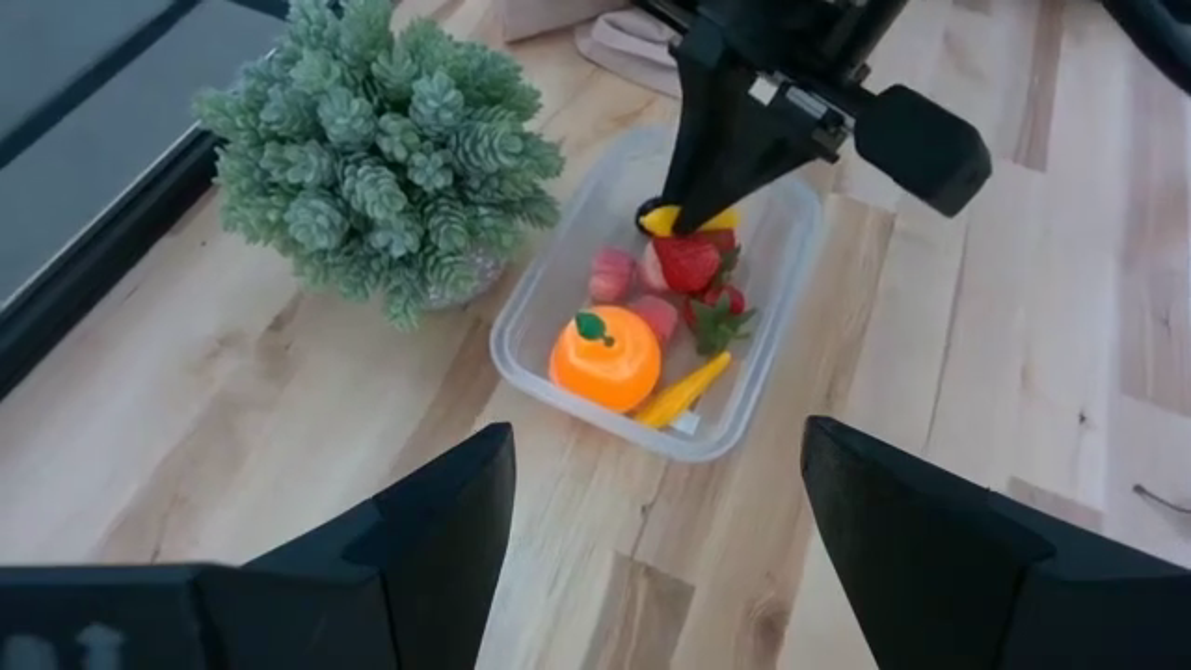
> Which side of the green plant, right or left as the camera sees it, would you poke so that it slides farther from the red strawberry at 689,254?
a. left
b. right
b.
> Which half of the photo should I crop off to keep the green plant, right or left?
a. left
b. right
b.
